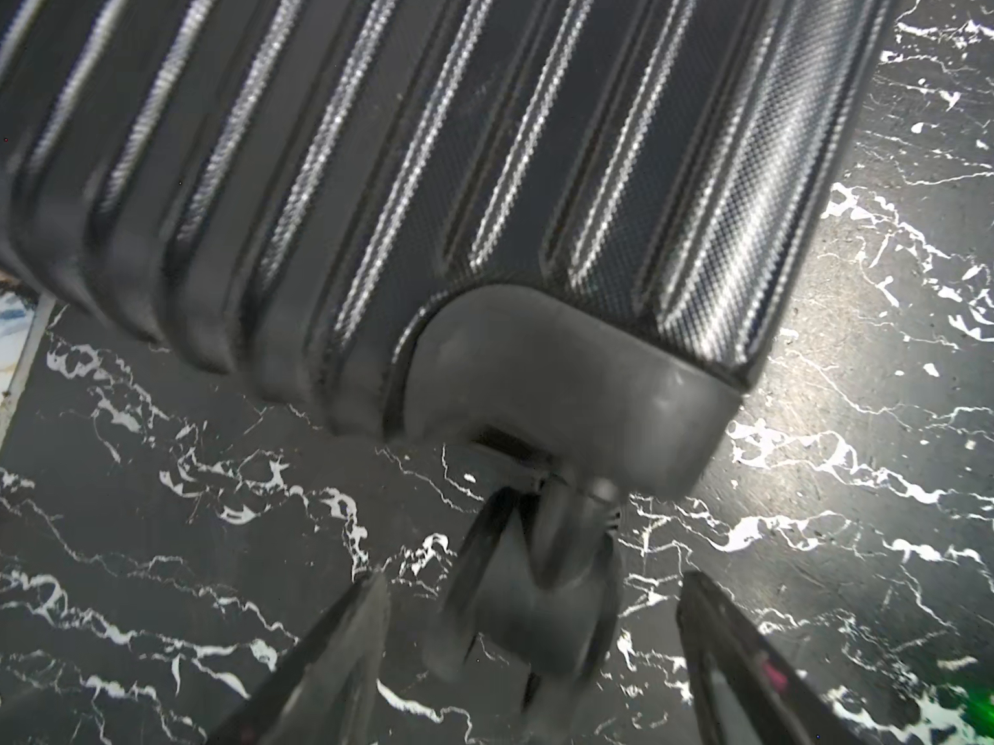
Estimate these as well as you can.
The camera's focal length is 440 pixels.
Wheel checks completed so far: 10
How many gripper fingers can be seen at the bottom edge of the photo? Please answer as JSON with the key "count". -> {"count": 2}
Up-down offset from the TCP line to the black wheel at (535, 613), per the wrist camera? In inches, please. -> down: 0.5 inches
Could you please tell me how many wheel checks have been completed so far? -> 10 wheel checks
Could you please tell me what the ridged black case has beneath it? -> A dark marble-patterned surface
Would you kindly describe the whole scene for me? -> A black, ridged hard-shell case, which looks like a suitcase, is seen close up with a caster wheel at its corner. Behind it is a dark surface with white marble-like veins, and light reflects off it on the right. Two dark gripper fingers reach in from the bottom edge, and a bit of green shows in the lower right corner.
